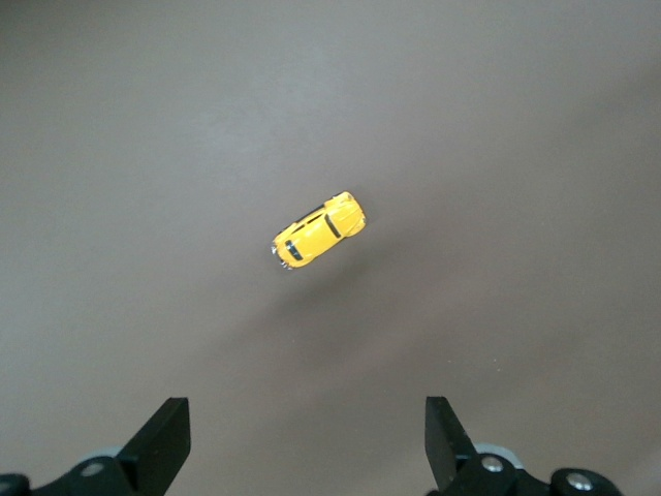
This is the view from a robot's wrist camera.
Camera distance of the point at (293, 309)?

About 0.481 m.

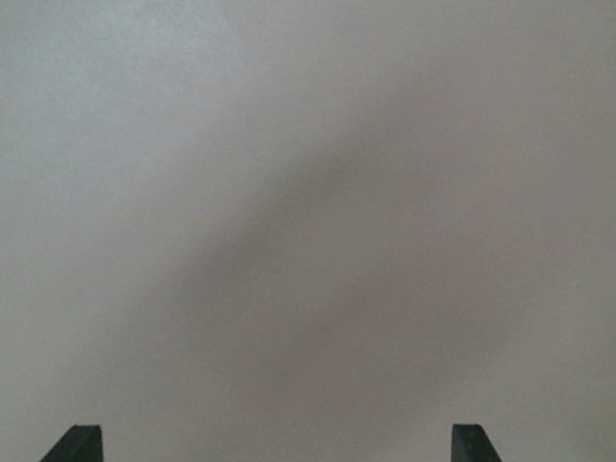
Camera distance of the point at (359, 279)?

About 0.530 m.

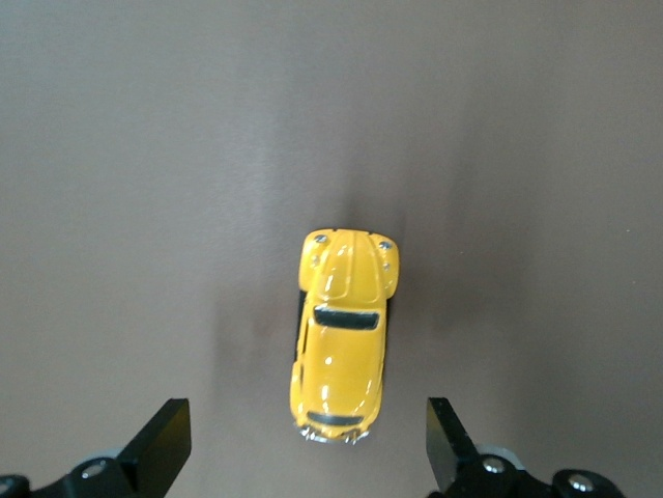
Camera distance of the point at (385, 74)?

About 0.199 m.

